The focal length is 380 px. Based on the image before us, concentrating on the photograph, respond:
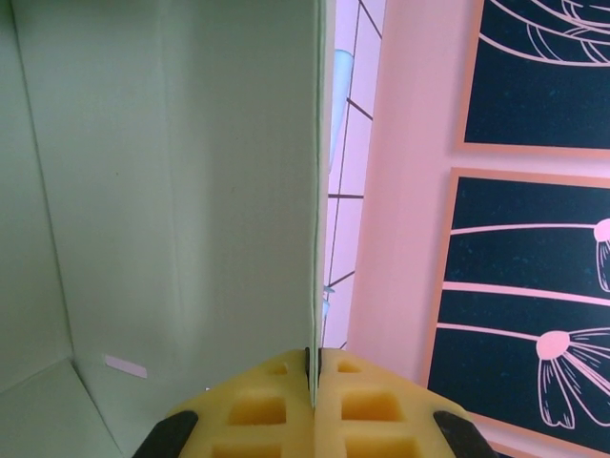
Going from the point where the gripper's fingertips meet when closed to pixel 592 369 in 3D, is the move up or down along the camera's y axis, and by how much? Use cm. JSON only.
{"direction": "down", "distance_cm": 12.6}

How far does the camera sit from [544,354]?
0.458 metres

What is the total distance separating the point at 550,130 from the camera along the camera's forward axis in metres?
0.439

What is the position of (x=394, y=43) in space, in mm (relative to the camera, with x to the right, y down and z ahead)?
(118, -251, 495)

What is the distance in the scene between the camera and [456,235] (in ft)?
1.603

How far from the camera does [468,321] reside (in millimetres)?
490

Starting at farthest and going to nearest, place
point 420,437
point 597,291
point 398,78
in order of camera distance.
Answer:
point 398,78, point 597,291, point 420,437

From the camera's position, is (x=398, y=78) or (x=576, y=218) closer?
(x=576, y=218)

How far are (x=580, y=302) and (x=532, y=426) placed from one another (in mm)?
168

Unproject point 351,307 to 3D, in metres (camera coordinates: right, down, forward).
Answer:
(0.065, 0.105, 0.530)

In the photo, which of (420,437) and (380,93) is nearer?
(420,437)

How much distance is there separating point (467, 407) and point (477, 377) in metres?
0.046

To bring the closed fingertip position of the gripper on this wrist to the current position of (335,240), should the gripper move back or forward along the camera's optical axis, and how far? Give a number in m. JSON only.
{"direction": "forward", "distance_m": 0.320}

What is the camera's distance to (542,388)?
46.1cm

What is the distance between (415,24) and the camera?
0.488 metres

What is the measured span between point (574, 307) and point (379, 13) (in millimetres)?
418

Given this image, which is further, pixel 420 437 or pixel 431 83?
pixel 431 83

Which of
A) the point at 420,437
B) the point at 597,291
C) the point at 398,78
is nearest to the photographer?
the point at 420,437

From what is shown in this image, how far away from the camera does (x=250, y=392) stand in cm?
7.0

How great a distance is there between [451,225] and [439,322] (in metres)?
0.131

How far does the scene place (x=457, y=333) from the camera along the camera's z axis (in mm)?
497

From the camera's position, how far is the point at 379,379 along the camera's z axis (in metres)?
0.073

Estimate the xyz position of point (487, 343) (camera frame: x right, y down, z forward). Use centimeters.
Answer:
(23.6, 14.2, 48.3)

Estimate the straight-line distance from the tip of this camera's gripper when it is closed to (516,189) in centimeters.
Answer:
45.4

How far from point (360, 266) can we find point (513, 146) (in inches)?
9.59

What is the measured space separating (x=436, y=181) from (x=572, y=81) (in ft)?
0.602

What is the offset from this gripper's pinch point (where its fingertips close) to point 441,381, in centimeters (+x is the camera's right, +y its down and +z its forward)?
(18.4, 16.7, 41.6)
